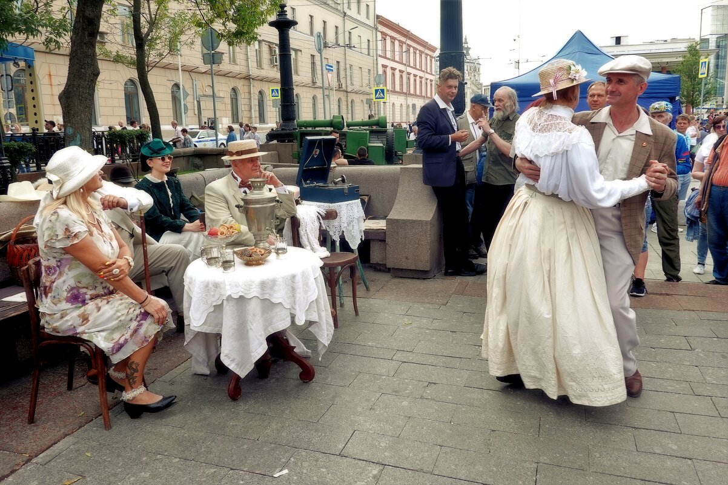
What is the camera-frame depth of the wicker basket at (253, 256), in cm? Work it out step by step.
Opposite edges: (234, 253), (271, 250)
Actual size across the line of sight ≈ 22.3 cm
Size in pixels = √((271 - 234)² + (253 - 250)²) = 37 px
Focal length ≈ 590 px
Depth = focal length × actual size / size in pixels = 590 × 22.3 / 37 = 355.6 cm
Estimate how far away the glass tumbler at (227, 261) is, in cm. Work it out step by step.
Opposite edges: (227, 248), (228, 272)
Actual size across the line of sight ≈ 14.0 cm
Size in pixels = √((228 - 227)² + (272 - 248)²) = 24 px
Depth = focal length × actual size / size in pixels = 590 × 14.0 / 24 = 344.2 cm
